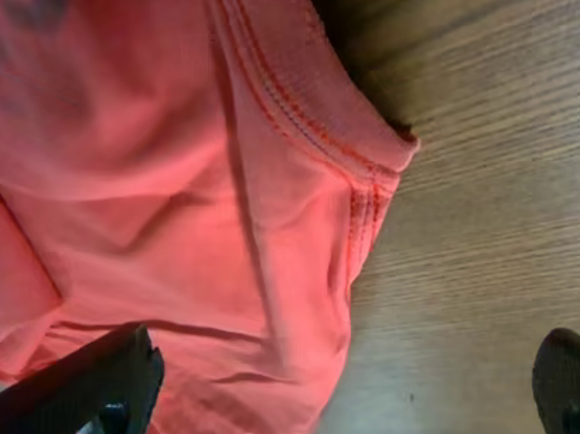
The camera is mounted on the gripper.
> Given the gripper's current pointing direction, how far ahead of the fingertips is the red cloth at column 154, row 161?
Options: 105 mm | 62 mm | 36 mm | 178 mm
62 mm
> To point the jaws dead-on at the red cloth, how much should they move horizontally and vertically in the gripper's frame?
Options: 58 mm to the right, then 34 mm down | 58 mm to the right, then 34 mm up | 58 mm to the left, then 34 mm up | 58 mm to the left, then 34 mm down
58 mm to the left, then 34 mm up
